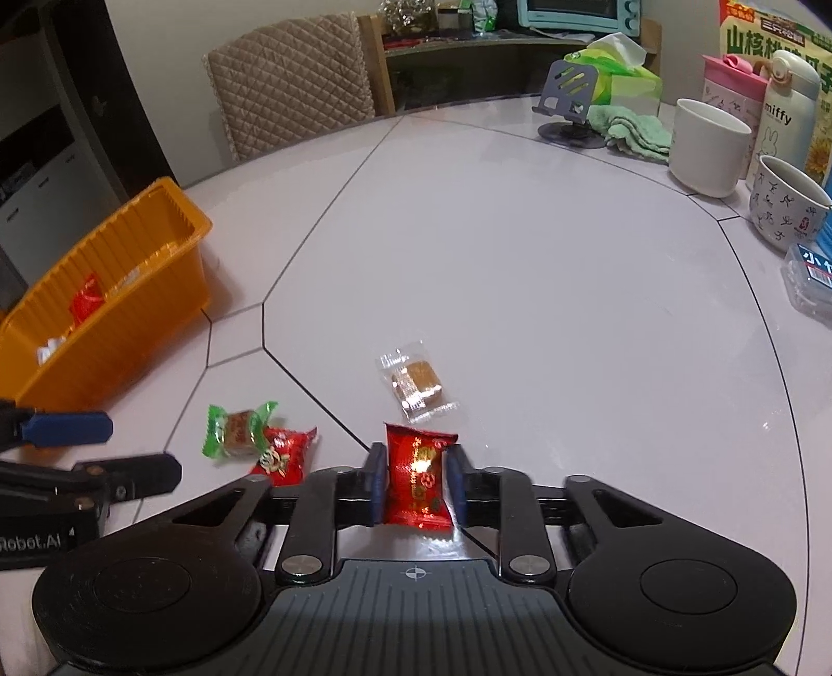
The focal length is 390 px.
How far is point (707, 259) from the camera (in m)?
0.236
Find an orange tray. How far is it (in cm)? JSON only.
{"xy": [145, 245], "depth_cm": 33.9}
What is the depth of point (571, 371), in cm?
19.9
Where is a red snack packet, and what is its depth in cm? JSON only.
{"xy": [414, 494], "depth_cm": 13.7}
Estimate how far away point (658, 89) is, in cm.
36.4
